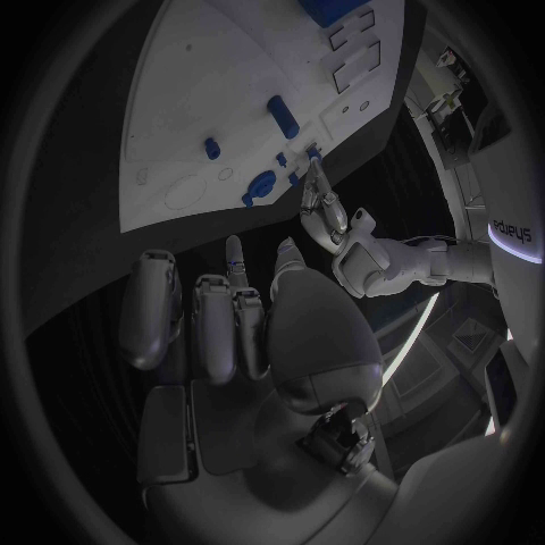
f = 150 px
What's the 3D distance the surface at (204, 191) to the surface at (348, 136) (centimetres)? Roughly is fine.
around 33 centimetres
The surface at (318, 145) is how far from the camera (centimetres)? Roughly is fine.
around 25 centimetres
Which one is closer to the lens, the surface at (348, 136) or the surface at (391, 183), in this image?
the surface at (348, 136)
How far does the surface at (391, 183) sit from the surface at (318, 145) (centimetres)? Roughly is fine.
around 136 centimetres
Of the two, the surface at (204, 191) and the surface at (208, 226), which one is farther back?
the surface at (208, 226)
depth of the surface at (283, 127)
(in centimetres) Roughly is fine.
around 12 centimetres
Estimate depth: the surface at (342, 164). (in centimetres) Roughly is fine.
around 45 centimetres
